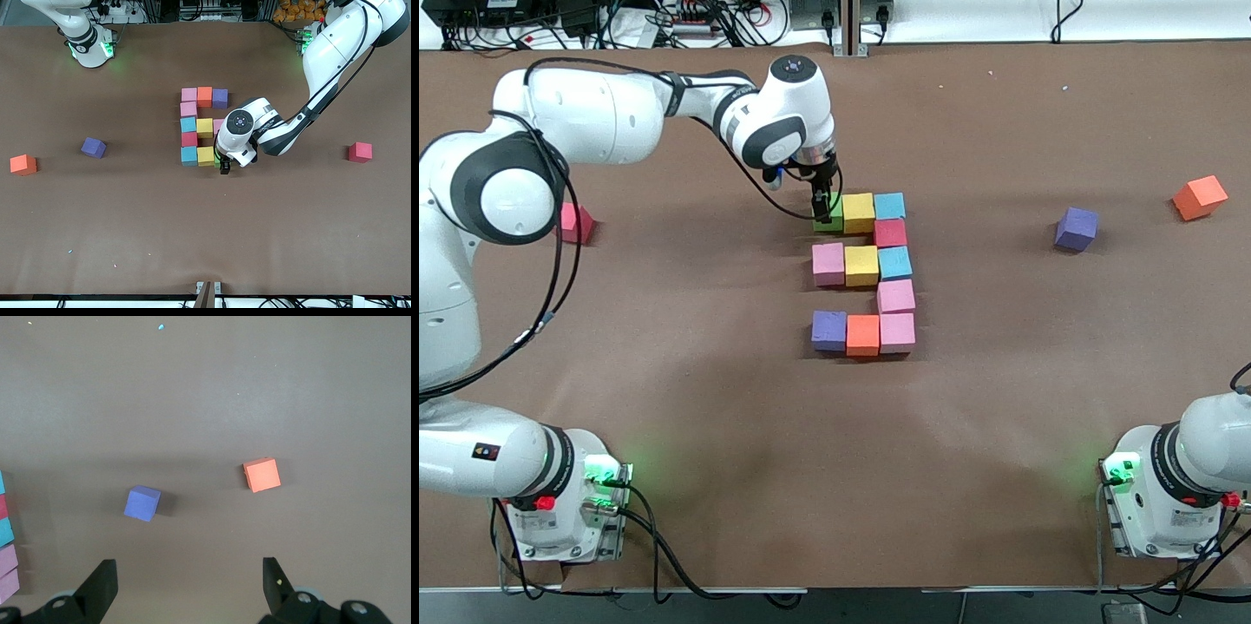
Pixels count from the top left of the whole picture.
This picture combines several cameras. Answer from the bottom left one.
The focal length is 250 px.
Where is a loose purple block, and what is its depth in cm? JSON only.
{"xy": [142, 503], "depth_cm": 54.8}
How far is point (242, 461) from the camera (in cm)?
58.5
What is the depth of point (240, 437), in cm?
57.5
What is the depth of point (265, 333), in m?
0.537
